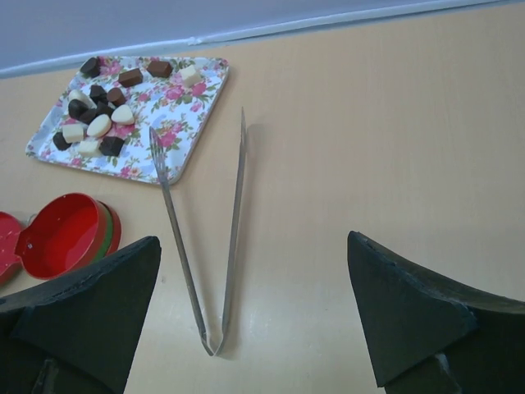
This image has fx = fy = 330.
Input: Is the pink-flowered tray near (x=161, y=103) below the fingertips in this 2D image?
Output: no
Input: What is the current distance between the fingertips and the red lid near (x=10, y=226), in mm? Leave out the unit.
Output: 429
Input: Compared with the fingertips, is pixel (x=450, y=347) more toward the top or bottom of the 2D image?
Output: bottom
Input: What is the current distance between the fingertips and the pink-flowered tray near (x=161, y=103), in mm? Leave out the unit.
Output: 396
